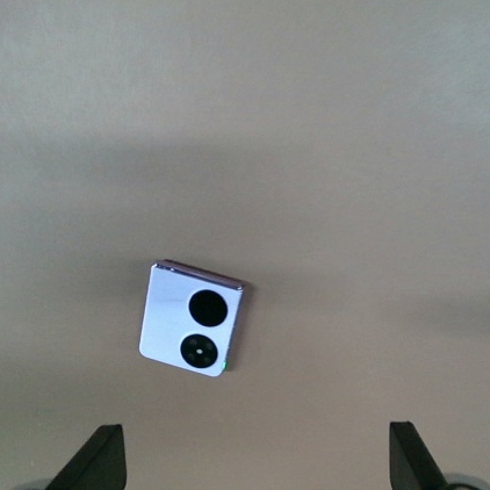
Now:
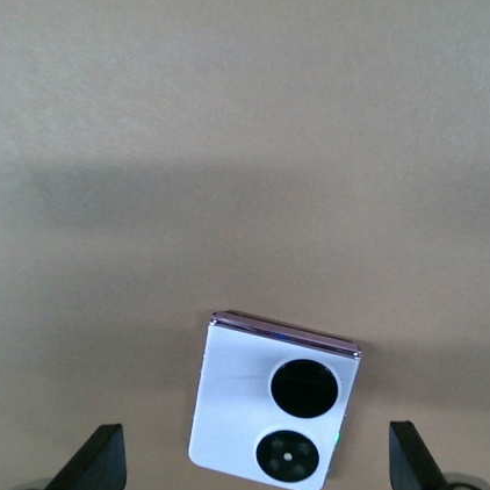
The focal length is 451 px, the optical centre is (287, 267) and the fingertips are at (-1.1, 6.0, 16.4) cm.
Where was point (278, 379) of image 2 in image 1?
[193, 302]
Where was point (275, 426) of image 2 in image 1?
[191, 332]
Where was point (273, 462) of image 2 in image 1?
[191, 355]
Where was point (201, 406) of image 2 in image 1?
[146, 319]
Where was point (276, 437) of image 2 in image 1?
[192, 338]
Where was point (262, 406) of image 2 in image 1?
[184, 319]
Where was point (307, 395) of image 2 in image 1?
[210, 312]
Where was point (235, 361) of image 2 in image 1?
[167, 291]
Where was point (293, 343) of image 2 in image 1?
[201, 280]
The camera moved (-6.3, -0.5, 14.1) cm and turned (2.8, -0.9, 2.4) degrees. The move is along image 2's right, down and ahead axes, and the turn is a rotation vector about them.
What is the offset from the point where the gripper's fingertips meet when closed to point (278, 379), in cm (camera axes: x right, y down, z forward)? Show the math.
Same point in image 1: (193, 302)
Lens distortion: small
Without the rotation = (193, 302) rotated by (-2.8, 0.9, -2.4) degrees = (202, 328)
Disparity in x = 202 − 278 = -76 px
Pixels from centre = 202 − 287 = -85 px
Depth = (focal length × move right − pixels from centre × move ahead) ÷ disparity = (451 × (-6.3) − (-85) × 14.1) ÷ (-76) = (-2841.3 − (-1198.5)) ÷ (-76) = -1642.8 ÷ (-76) = 21.6 cm
Right of the camera = (x − centre x) × depth ÷ focal length = (278 − 287) × 21.6 ÷ 451 = -0.4 cm
Down from the camera = (y − centre y) × depth ÷ focal length = (379 − 267) × 21.6 ÷ 451 = 5.4 cm
Offset = (right, down, depth) − fingertips = (-0.4, 5.4, 21.6) − (-1.1, 6.0, 16.4) = (0.7, -0.6, 5.2) cm
Is that point where the fingertips would close? no
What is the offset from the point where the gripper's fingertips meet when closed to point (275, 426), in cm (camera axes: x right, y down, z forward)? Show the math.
Same point in image 1: (191, 332)
Lens distortion: small
Without the rotation = (191, 332) rotated by (-2.8, 0.9, -2.4) degrees = (201, 358)
Disparity in x = 201 − 275 = -74 px
Pixels from centre = 201 − 287 = -86 px
Depth = (focal length × move right − pixels from centre × move ahead) ÷ disparity = (451 × (-6.3) − (-86) × 14.1) ÷ (-74) = (-2841.3 − (-1212.6)) ÷ (-74) = -1628.7 ÷ (-74) = 22.0 cm
Right of the camera = (x − centre x) × depth ÷ focal length = (275 − 287) × 22.0 ÷ 451 = -0.6 cm
Down from the camera = (y − centre y) × depth ÷ focal length = (426 − 267) × 22.0 ÷ 451 = 7.8 cm
Offset = (right, down, depth) − fingertips = (-0.6, 7.8, 22.0) − (-1.1, 6.0, 16.4) = (0.5, 1.8, 5.6) cm
Is that point where the fingertips would close? no
